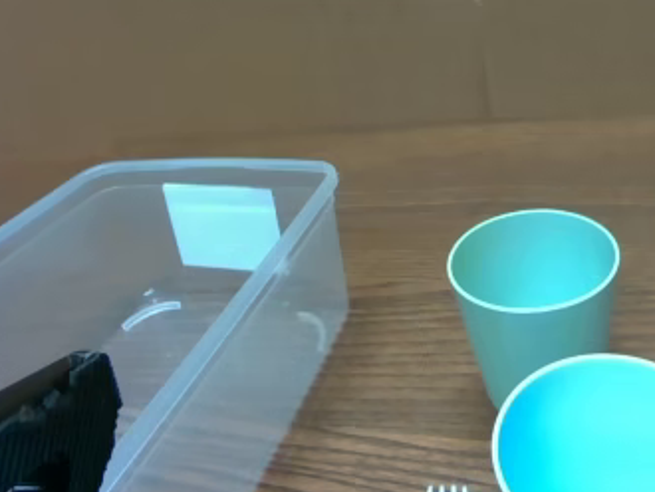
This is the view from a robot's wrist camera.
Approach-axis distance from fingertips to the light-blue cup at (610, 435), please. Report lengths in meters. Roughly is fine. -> 0.10 metres.
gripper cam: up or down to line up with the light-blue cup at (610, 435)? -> Down.
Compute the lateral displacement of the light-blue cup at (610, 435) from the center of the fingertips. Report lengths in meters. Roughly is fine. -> Right 0.07 metres.
